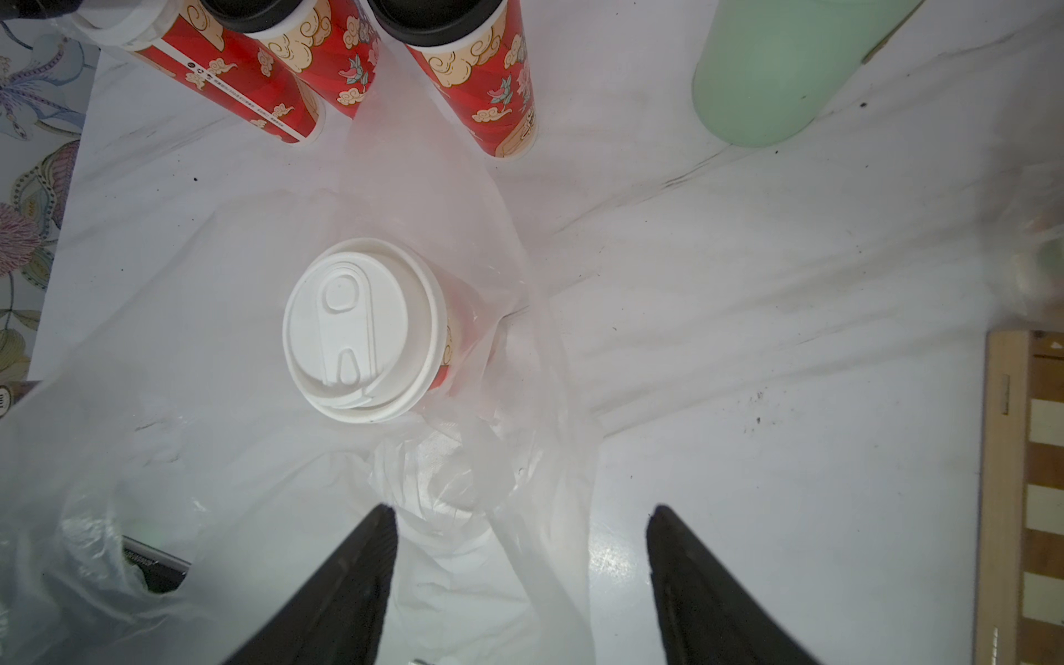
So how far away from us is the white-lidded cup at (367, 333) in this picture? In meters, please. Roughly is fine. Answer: 0.18
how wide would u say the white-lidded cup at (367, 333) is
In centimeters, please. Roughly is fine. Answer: 8
